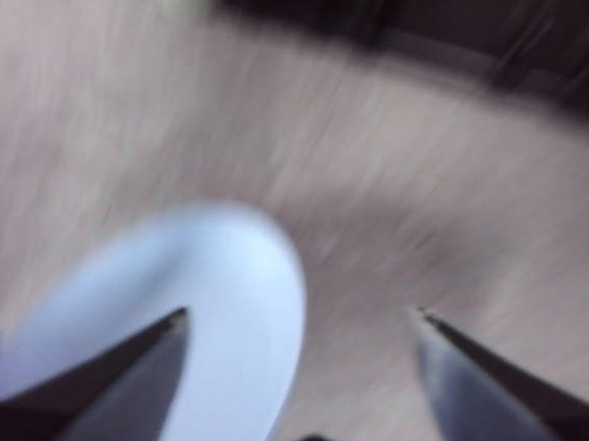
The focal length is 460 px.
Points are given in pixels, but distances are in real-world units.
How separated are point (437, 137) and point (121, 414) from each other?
319 mm

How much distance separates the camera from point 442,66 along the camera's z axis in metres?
0.353

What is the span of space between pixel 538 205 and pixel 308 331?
19.3 cm

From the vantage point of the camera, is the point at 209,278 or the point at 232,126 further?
the point at 232,126

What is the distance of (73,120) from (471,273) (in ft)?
1.346

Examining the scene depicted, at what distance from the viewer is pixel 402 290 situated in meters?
0.348

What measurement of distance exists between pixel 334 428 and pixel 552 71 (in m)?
0.300

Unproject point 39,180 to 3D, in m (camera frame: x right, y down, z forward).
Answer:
(-0.261, -0.041, 0.489)

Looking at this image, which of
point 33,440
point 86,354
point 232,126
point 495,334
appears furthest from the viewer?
point 232,126

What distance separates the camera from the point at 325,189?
38.1 centimetres

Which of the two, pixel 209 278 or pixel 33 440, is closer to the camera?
pixel 33 440

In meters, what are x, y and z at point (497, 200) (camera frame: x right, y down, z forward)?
(0.147, -0.015, 0.334)

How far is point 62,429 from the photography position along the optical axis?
0.072 m

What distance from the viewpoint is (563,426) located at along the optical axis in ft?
0.234

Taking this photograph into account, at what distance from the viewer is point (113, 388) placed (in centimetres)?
8.7

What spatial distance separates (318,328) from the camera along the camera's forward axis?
364 mm

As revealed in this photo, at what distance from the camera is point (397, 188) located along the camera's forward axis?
14.21 inches

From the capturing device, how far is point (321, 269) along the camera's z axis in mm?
372

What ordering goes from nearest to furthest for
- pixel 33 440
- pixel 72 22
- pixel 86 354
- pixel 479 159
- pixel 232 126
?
pixel 33 440 < pixel 86 354 < pixel 479 159 < pixel 232 126 < pixel 72 22

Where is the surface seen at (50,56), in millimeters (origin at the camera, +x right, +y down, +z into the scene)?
(-262, -177, 514)

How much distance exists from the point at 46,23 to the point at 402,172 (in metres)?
0.430

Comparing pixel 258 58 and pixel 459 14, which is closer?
pixel 459 14

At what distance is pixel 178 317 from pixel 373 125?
290mm
